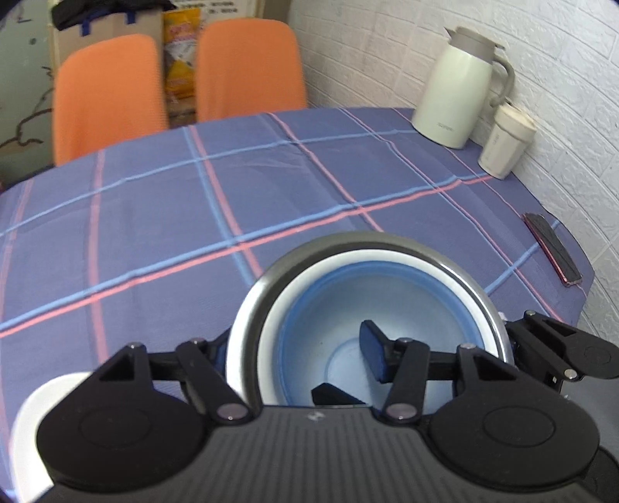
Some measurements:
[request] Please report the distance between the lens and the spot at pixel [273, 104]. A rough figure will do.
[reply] About 0.84 m.
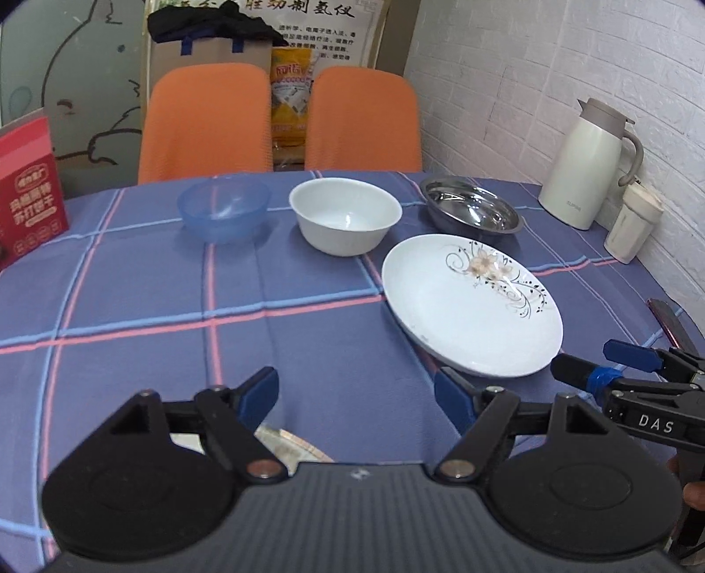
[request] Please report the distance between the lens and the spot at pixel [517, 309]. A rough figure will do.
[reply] About 0.31 m.
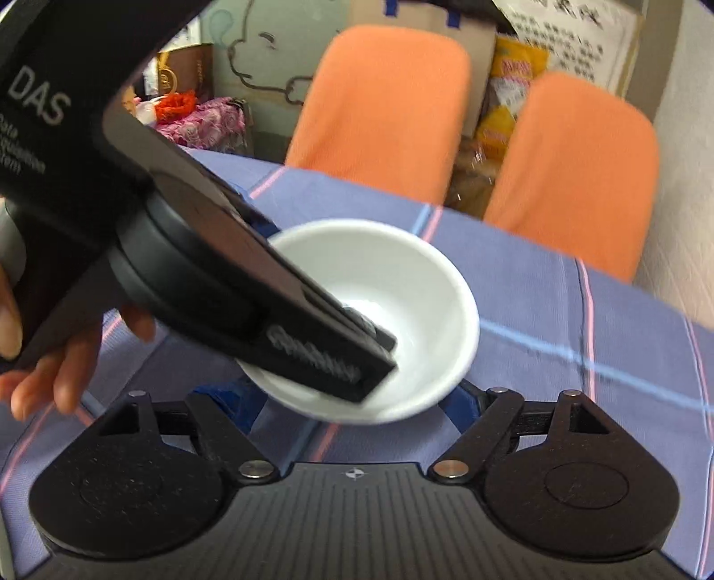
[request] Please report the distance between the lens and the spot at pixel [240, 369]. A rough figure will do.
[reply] About 0.18 m.
